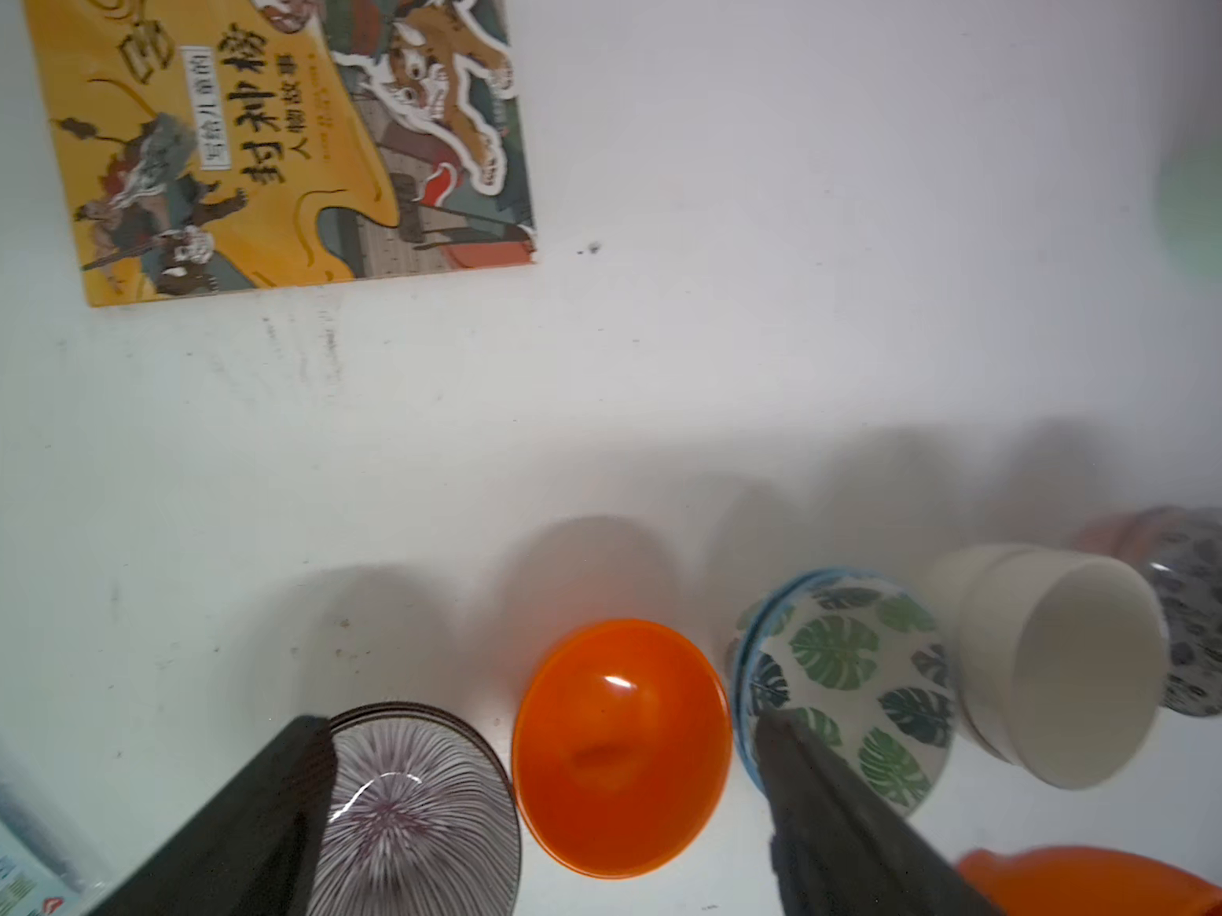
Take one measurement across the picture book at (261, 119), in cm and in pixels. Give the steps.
Real size ≈ 23.3 cm
Edge pixels: (51, 141), (519, 94)
Size in pixels = sqrt((519 - 51)^2 + (141 - 94)^2) = 470 px
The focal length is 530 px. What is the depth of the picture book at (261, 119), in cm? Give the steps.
Depth = focal length * real size / size in pixels = 530 * 23.3 / 470 = 26.3 cm
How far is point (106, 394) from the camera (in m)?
0.263
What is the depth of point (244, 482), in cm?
27.4
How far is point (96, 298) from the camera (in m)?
0.261
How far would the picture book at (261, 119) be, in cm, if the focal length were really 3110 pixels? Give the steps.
Depth = focal length * real size / size in pixels = 3110 * 23.3 / 470 = 154.2 cm
